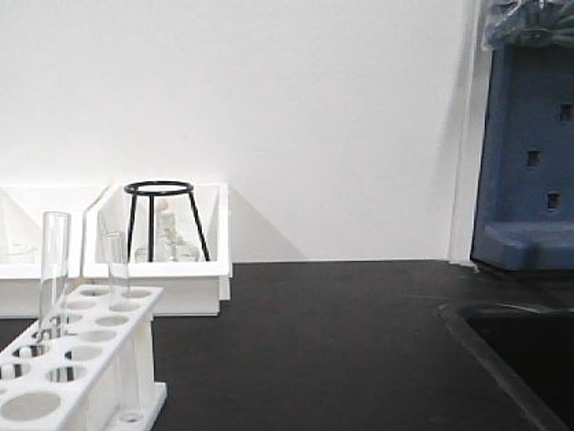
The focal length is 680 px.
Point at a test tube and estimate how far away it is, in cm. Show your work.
Location: (56, 223)
Edge pixels: (51, 336), (57, 212)
Span in the image = √((57 - 51)² + (336 - 212)²) = 124 px
True span ≈ 8.1 cm
Depth = focal length · true span / span in the image = 680 · 8.1 / 124 = 44.4 cm
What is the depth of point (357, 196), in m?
0.925
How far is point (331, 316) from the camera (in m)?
0.747
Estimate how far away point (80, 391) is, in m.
0.373
